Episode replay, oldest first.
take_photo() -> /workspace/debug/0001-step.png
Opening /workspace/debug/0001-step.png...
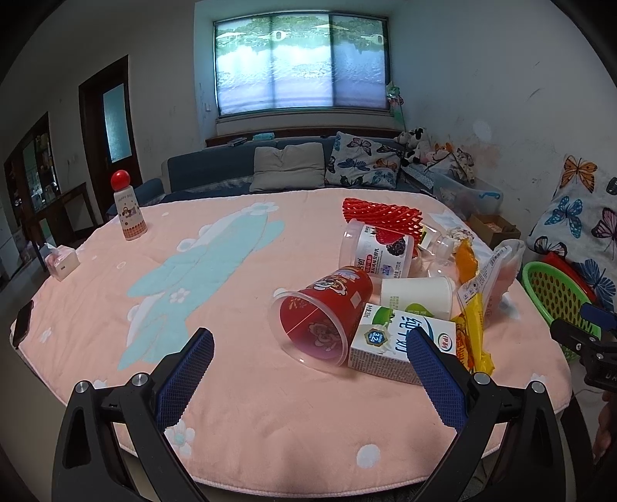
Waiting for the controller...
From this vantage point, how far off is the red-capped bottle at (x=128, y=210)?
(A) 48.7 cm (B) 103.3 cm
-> A
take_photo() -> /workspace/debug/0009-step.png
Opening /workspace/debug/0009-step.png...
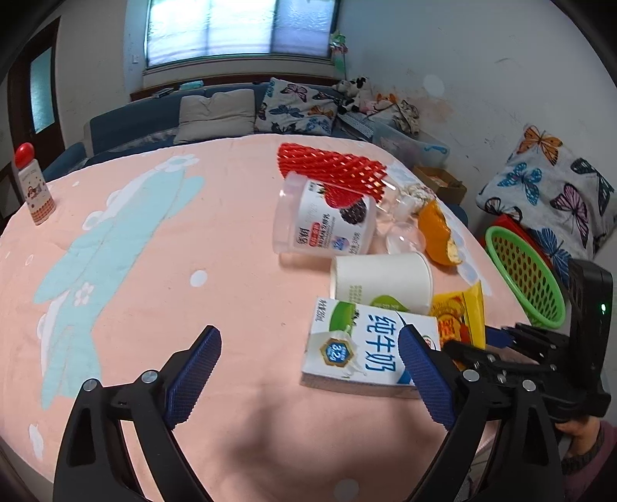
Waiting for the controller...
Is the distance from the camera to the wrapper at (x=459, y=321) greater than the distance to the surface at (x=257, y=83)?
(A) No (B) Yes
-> A
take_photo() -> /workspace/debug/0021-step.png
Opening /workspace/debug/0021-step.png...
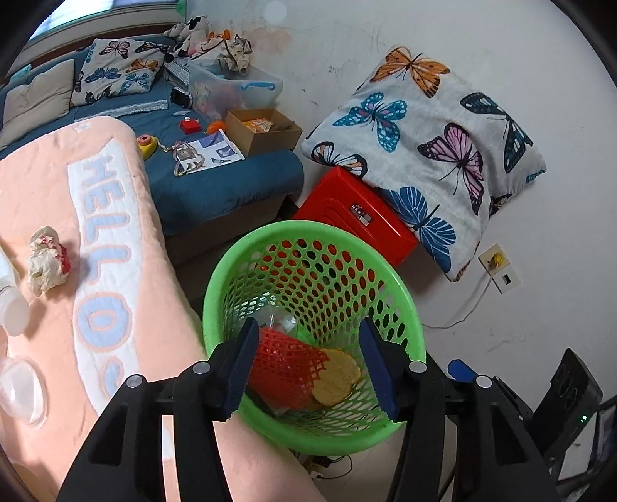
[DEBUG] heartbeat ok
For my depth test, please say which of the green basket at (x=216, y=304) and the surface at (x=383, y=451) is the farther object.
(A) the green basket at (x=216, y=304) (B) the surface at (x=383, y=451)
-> B
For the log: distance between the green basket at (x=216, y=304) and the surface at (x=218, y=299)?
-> 0.6 cm
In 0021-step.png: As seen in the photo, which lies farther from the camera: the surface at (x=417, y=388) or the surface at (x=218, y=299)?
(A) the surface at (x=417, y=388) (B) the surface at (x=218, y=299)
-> B
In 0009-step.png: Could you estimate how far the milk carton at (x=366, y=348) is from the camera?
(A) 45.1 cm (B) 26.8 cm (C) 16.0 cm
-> C
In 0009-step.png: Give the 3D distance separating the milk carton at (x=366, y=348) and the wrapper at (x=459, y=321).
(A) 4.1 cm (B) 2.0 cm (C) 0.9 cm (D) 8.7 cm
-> D
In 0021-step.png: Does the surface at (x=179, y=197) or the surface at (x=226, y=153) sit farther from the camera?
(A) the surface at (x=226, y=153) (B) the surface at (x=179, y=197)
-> A
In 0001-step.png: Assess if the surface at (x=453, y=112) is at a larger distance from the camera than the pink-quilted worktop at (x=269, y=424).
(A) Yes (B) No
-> A
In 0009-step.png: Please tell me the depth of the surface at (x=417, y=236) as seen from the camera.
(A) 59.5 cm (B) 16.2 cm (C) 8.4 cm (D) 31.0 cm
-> D
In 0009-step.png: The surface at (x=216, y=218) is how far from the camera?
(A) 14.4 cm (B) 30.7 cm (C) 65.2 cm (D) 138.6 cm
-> B
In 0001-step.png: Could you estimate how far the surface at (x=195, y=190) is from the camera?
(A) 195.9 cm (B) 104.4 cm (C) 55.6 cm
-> A
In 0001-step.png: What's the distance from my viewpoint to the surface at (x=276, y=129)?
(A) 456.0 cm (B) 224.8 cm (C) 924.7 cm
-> B
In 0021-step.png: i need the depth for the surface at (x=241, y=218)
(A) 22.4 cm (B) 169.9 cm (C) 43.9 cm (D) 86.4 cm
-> D
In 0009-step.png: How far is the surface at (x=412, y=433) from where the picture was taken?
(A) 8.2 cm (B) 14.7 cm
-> B
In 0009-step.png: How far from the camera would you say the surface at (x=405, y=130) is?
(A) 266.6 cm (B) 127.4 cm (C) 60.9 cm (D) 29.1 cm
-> B
